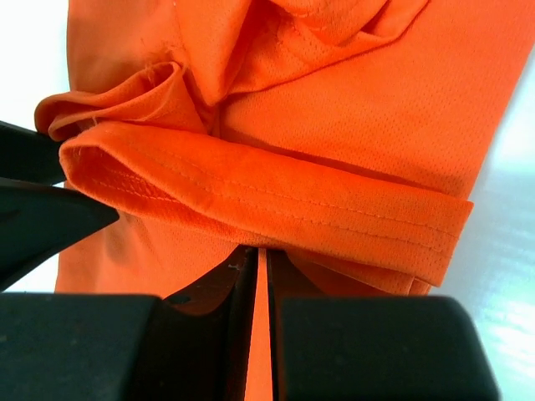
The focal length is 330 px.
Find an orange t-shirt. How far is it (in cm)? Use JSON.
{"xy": [276, 196], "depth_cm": 11.6}
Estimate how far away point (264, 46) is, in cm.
11.9
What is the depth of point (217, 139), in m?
0.128
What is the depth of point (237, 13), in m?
0.105
